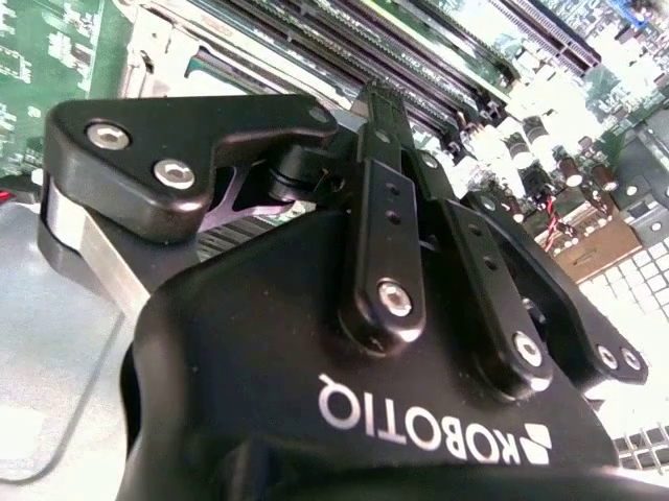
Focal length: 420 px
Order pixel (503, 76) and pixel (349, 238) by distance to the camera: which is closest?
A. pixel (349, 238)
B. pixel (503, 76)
A. pixel (349, 238)
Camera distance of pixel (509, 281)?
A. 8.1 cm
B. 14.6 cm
A. 8.1 cm
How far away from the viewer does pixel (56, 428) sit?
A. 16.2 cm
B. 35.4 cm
A. 16.2 cm
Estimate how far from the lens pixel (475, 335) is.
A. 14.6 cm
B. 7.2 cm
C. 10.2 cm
B. 7.2 cm
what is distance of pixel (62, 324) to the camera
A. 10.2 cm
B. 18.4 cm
B. 18.4 cm
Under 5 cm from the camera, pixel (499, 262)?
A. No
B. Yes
A. No
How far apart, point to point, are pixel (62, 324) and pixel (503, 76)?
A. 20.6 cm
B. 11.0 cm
A. 20.6 cm
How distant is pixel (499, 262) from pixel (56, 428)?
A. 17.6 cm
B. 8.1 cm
A. 17.6 cm
